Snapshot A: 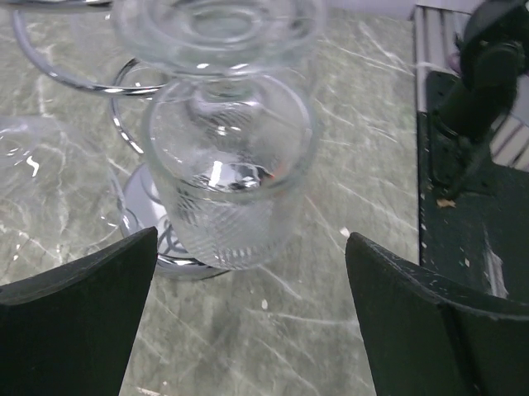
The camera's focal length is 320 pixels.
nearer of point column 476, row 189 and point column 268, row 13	point column 268, row 13
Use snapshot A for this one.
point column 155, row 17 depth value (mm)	83
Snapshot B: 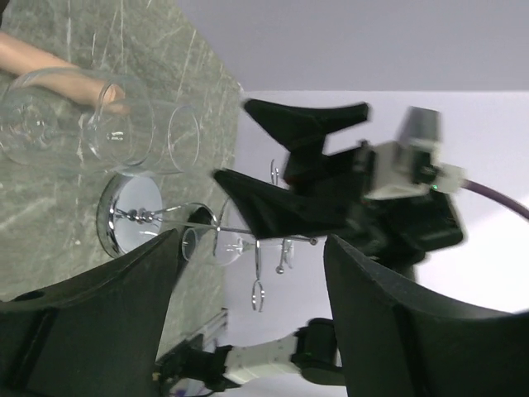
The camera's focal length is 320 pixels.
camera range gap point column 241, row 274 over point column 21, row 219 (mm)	675
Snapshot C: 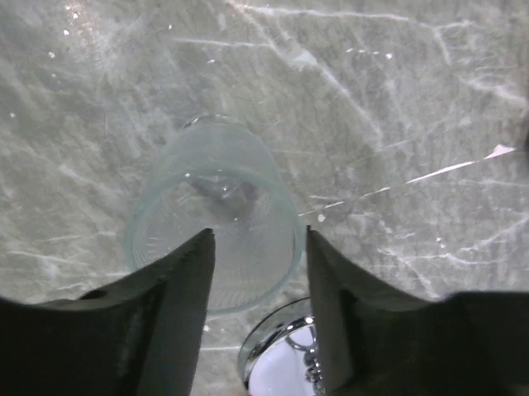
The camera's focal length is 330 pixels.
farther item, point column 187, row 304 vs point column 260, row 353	point column 260, row 353
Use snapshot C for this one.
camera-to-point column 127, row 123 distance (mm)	206
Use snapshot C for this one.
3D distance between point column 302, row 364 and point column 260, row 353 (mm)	60
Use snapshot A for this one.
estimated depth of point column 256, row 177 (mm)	112
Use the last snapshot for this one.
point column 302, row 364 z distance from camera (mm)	327
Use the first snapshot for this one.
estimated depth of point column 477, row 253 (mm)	311
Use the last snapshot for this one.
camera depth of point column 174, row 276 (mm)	91
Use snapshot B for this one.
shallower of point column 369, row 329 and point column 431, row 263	point column 369, row 329
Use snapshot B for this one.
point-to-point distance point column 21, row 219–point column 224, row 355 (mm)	509
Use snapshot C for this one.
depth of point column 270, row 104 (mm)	219
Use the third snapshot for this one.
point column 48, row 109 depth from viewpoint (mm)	195
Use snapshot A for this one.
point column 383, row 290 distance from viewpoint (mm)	102
